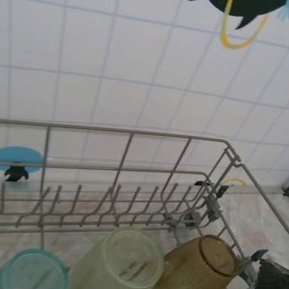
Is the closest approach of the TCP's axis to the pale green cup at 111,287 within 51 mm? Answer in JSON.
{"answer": false}
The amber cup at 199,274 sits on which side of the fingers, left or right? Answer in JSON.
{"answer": "right"}
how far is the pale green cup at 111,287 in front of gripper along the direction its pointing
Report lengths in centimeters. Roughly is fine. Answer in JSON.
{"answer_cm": 11}
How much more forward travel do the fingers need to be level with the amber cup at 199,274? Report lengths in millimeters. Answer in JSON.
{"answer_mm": 148}
